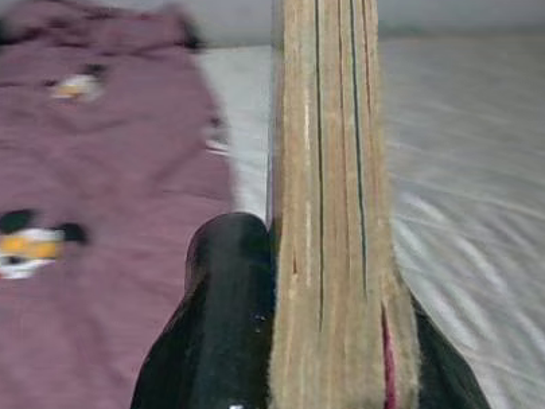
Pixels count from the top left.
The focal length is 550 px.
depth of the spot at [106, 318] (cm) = 52
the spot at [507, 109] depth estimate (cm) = 101
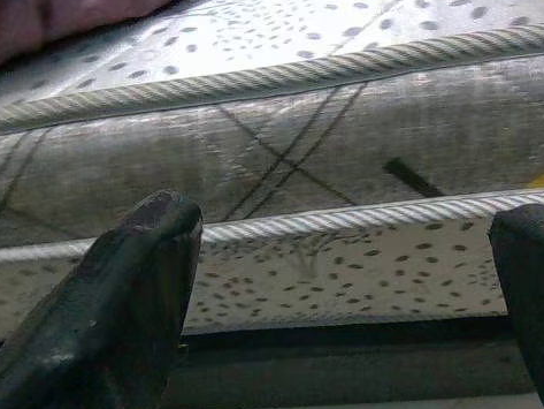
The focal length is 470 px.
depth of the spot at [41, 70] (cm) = 24
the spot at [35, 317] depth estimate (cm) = 6
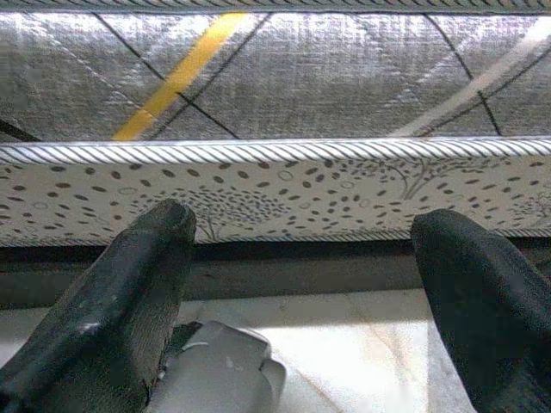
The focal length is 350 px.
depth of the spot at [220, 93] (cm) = 16
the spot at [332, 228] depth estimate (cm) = 28
